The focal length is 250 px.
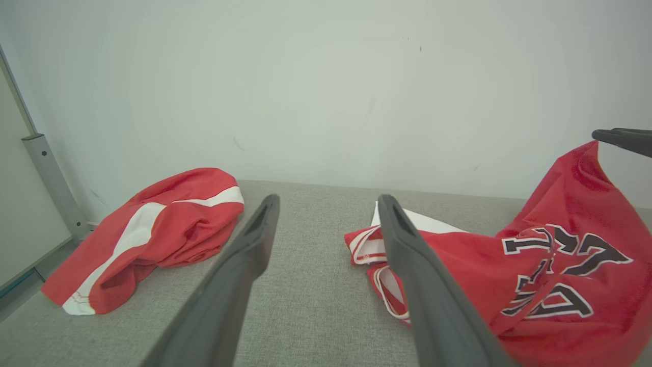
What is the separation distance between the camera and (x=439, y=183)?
0.572 m

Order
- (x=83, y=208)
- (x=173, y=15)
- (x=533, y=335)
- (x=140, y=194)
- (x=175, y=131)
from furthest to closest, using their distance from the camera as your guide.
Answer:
(x=83, y=208) → (x=175, y=131) → (x=173, y=15) → (x=140, y=194) → (x=533, y=335)

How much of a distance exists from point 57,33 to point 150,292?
644 mm

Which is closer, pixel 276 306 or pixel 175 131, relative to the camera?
pixel 276 306

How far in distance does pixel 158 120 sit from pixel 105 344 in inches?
19.72

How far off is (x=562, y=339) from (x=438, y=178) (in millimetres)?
442

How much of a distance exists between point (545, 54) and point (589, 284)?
0.477 meters

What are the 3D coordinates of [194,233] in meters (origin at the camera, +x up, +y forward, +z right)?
(-0.058, 0.254, -0.133)

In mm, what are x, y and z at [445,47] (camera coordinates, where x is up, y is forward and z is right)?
(245, 457, 231)

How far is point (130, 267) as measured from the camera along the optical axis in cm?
22.5

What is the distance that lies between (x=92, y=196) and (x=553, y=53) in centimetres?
113.4

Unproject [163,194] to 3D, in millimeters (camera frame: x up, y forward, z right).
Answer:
(-25, 356, -233)

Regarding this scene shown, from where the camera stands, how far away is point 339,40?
1.531ft

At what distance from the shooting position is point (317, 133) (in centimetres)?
54.3

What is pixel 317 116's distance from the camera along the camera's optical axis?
20.81 inches

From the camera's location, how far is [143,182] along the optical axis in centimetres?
62.9

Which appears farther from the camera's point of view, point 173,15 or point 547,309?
point 173,15

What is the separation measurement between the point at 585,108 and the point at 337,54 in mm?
524

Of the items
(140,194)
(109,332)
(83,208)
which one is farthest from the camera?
(83,208)

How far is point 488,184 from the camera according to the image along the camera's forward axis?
0.566m

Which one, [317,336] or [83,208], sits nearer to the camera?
[317,336]

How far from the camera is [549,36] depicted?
43.4 centimetres

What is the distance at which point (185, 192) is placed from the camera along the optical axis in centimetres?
34.2
